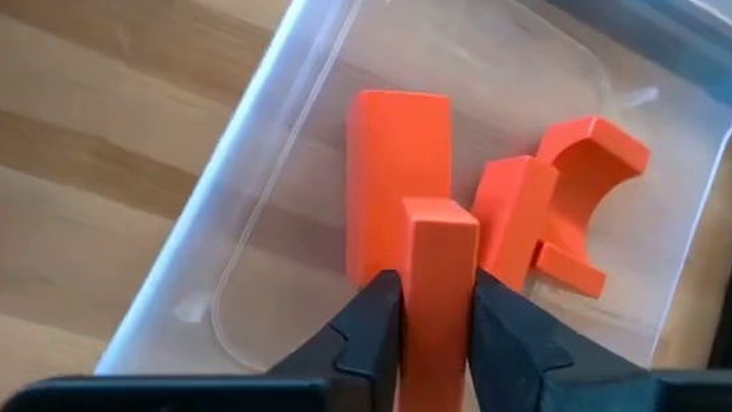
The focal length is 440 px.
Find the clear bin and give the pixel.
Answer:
(262, 204)

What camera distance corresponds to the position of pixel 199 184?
0.154 meters

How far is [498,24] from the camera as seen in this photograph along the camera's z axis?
17.8cm

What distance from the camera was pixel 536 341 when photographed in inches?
2.62

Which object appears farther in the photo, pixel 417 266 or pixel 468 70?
pixel 468 70

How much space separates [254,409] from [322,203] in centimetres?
12.9

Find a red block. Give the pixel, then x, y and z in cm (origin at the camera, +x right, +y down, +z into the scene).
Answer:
[439,259], at (1.5, 1.1, 8.7)

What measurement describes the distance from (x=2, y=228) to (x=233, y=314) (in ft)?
0.249

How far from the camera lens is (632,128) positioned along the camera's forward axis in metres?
0.192

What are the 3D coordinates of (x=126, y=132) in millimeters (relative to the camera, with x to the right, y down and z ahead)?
(-80, -25, 150)

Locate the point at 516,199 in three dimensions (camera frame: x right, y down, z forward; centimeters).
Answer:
(5.1, -0.2, 14.4)

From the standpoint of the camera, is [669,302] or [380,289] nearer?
[380,289]

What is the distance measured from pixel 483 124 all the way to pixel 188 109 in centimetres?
11.2

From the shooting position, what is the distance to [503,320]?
7.5 cm

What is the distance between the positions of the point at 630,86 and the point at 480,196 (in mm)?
97

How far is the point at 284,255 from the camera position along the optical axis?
0.522ft

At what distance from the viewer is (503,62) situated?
17.9 centimetres

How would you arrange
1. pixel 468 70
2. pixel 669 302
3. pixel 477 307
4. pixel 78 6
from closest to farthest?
1. pixel 477 307
2. pixel 78 6
3. pixel 468 70
4. pixel 669 302

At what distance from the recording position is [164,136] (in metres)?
0.152
